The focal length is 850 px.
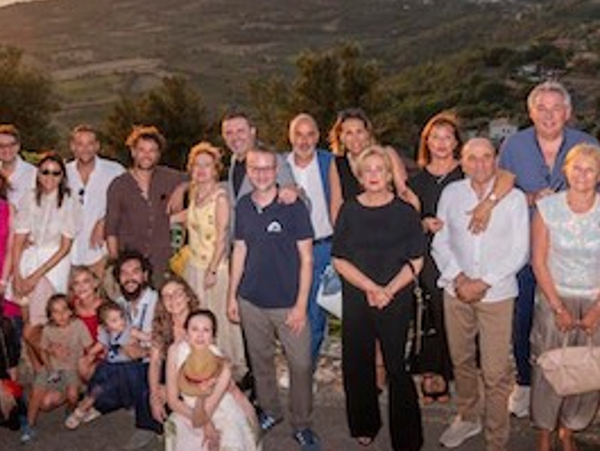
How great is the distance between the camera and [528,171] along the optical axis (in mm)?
5305

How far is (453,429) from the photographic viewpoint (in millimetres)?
5501

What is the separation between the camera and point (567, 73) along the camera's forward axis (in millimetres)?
64439

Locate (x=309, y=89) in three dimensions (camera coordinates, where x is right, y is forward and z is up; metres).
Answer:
(0.50, 44.20, 7.19)

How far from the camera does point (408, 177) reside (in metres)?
5.51

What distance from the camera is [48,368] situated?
19.6 ft

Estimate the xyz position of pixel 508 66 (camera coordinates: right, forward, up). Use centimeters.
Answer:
(1671, 6620, 1269)

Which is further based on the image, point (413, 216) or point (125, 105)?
point (125, 105)

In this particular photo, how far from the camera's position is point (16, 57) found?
39.0m

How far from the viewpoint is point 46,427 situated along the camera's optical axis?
19.5ft

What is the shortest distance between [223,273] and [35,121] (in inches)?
1388

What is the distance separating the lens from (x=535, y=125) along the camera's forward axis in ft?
17.3

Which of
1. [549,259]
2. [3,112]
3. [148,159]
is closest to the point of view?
[549,259]

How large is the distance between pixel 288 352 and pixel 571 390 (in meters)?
1.76

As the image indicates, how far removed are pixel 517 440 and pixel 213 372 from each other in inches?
78.5

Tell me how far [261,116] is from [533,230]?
142 feet

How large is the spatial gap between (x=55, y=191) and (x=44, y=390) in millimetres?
1372

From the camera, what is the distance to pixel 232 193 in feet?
19.2

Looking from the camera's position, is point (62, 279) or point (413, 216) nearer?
point (413, 216)

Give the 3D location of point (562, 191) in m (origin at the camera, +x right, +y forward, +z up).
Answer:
(1.59, 5.02, 0.21)

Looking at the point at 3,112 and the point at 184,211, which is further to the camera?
the point at 3,112

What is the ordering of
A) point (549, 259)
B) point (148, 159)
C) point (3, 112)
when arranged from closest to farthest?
point (549, 259) → point (148, 159) → point (3, 112)

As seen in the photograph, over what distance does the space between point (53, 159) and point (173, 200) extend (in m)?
0.92
